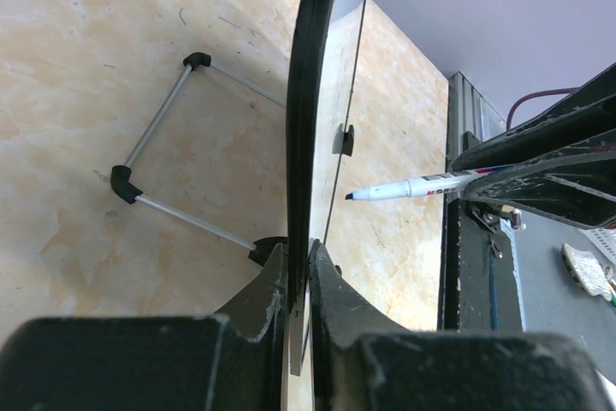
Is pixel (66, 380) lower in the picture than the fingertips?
Yes.
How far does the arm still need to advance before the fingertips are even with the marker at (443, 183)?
About 0.043 meters.
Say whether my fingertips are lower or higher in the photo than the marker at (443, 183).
Lower.
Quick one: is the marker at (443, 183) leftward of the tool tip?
no
